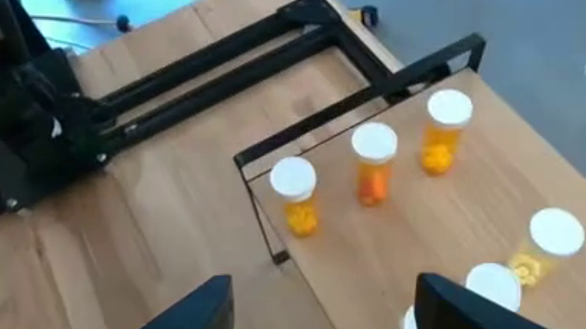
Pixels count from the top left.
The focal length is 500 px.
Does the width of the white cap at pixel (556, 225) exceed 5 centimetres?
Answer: no
